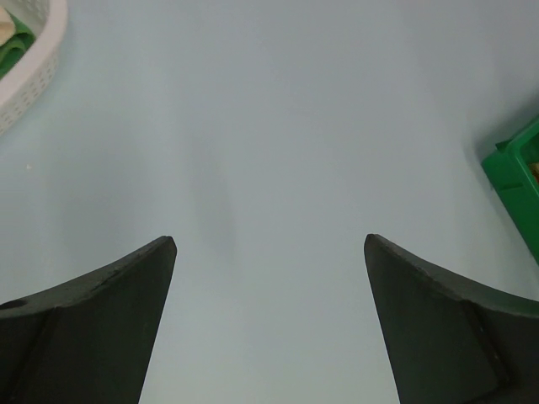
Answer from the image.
Am I, at my fingertips, closer than 40 cm to the basket @ column 38, row 63?
[1] No
[2] Yes
[2] Yes
